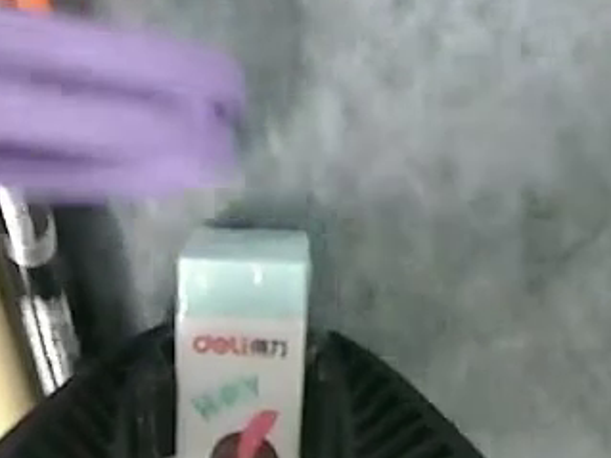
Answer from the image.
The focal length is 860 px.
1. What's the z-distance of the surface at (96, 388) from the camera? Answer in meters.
About 0.108 m.
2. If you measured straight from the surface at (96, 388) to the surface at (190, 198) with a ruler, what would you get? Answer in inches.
About 1.1 in.
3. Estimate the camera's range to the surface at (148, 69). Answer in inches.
About 3.8 in.
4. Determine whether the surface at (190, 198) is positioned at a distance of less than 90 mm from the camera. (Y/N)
N.
